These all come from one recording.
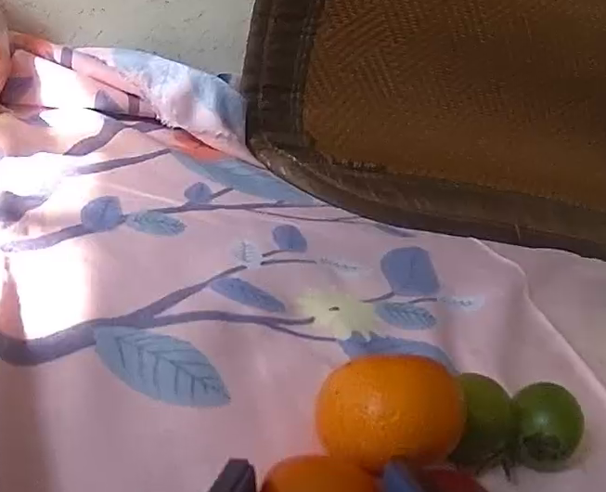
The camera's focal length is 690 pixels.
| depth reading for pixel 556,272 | 35.3 cm. |
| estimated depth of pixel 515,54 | 40.4 cm. |
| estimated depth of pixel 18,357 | 17.7 cm. |
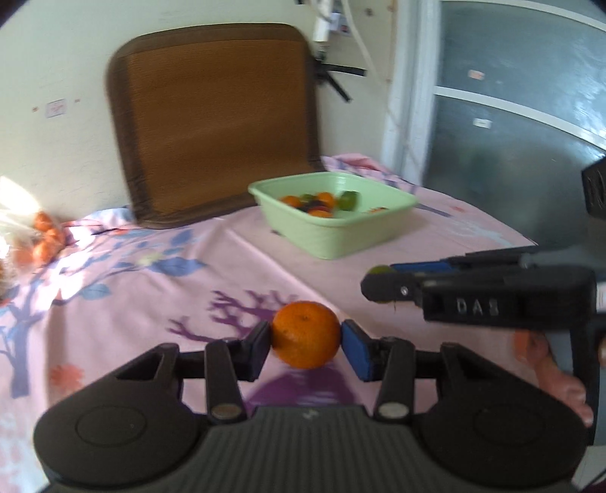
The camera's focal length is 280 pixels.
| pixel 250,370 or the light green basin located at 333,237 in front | Pixel 250,370. |
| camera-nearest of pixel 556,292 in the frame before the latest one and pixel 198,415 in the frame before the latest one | Pixel 198,415 in the frame before the latest one. |
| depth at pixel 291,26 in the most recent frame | 39.6 cm. |
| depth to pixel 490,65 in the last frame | 41.4 cm. |
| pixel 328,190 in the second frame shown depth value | 43.0 cm. |
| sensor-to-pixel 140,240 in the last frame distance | 32.9 cm. |
